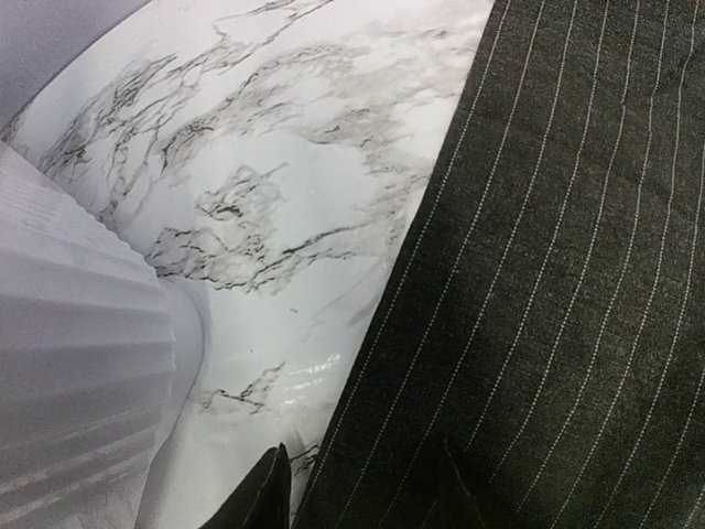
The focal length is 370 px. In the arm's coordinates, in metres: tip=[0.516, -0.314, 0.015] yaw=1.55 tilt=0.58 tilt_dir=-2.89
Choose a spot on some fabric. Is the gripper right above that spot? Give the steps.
Fabric: at (534, 336)
Spot straight below the gripper: (367, 457)
Error right in the image ≈ 0.047 m
Error up in the image ≈ 0.035 m
Image right, in the arm's axes = (cos(yaw), sin(yaw)) = (cos(1.55), sin(1.55)) = (0.021, 1.000)
Image up, in the arm's axes = (-sin(yaw), cos(yaw)) = (-1.000, 0.021)
Move = error right × image right + error up × image up = 0.047 × (0.021, 1.000) + 0.035 × (-1.000, 0.021) = (-0.034, 0.048) m
Goal = tip + move = (0.516, -0.314) + (-0.034, 0.048) = (0.482, -0.266) m
Length of the move = √((-0.034)² + 0.048²) = 0.059 m
Lined up (within 0.02 m)? 0.059 ≥ 0.02, so no
